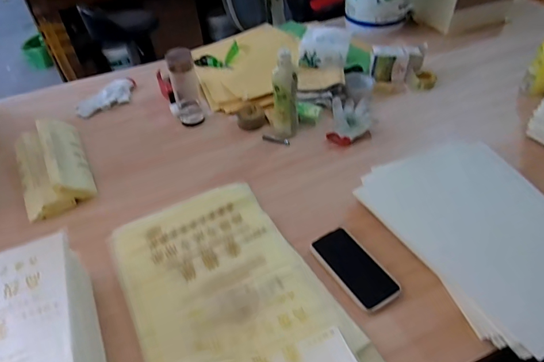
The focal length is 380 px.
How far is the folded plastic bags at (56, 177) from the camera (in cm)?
92.2
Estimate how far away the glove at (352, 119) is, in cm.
97.2
